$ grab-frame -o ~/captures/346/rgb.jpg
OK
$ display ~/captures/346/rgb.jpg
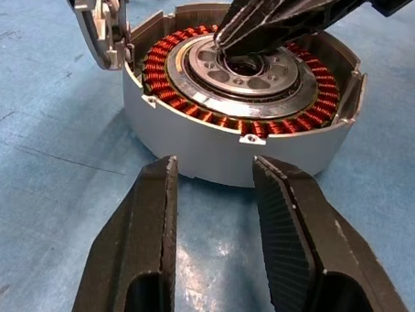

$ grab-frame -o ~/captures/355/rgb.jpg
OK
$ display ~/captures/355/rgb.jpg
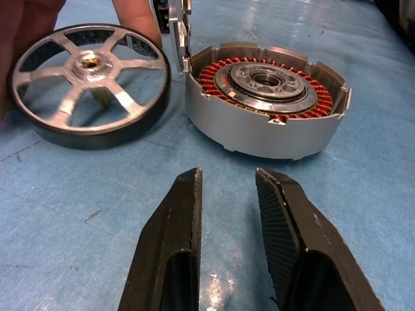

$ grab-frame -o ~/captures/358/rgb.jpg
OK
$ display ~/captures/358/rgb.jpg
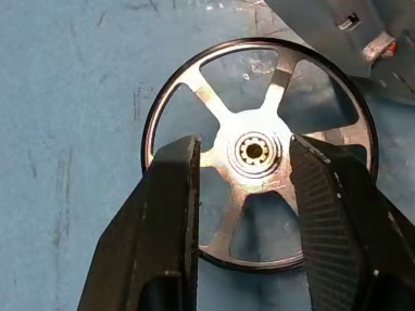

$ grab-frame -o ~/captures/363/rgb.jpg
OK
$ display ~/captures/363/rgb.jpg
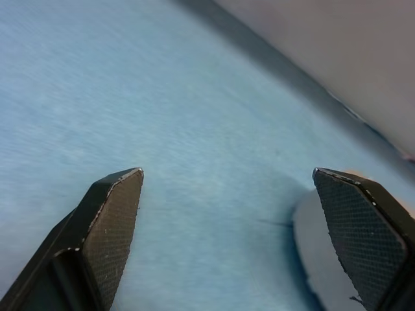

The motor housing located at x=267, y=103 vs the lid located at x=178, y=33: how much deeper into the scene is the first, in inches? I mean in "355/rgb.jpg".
1.1 inches.
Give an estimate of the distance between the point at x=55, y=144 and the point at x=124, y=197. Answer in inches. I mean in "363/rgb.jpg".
2.1 inches.
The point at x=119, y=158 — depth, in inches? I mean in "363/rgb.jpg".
4.9 inches.
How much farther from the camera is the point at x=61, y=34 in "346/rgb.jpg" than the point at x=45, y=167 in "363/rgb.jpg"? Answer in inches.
3.5 inches.
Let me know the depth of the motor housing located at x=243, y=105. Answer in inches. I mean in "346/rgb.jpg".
4.9 inches.
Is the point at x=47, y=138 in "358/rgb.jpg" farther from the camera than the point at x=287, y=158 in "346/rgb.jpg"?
Yep.
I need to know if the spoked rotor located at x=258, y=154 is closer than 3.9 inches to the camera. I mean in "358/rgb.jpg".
Nope.
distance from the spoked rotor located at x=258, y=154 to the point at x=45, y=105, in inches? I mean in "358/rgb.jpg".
4.8 inches.
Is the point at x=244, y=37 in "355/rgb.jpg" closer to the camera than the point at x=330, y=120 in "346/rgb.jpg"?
Nope.
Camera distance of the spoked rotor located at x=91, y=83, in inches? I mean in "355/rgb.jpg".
5.2 inches.
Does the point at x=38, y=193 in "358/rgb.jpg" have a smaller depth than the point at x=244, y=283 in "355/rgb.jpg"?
Nope.
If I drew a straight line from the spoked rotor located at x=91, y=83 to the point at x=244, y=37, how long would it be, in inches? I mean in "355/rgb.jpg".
8.1 inches.
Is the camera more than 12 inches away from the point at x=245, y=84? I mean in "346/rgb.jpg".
Nope.
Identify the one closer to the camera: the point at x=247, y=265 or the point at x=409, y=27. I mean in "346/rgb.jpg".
The point at x=247, y=265.
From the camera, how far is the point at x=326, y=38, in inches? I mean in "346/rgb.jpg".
6.0 inches.
